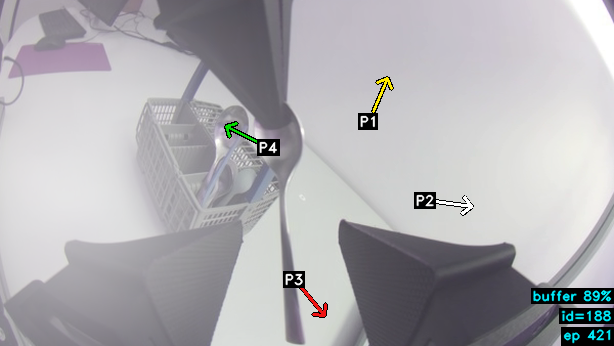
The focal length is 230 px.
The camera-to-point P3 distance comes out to 0.343 m.
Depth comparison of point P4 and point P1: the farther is point P1.
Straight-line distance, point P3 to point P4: 0.336 m.
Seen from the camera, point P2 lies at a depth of 0.635 m.
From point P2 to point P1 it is 0.511 m.
